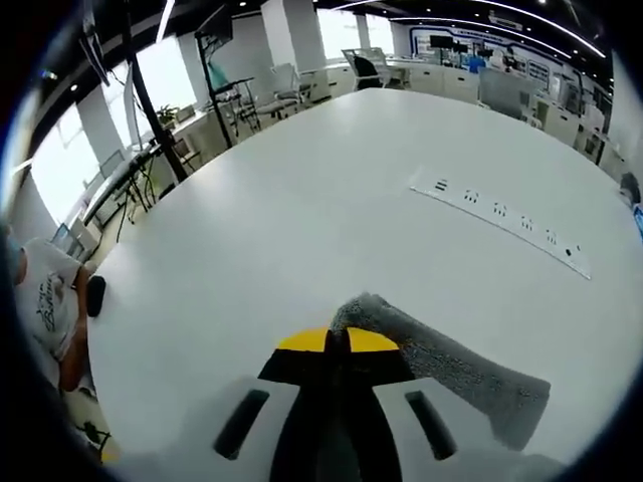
Of the two, pixel column 386, row 228 and pixel column 191, row 101, the farther is pixel column 191, row 101.
Of the two, pixel column 444, row 212 and pixel column 463, row 329, the farther is pixel column 444, row 212.
Of the two, pixel column 429, row 223 and pixel column 405, row 179, the farther is pixel column 405, row 179.
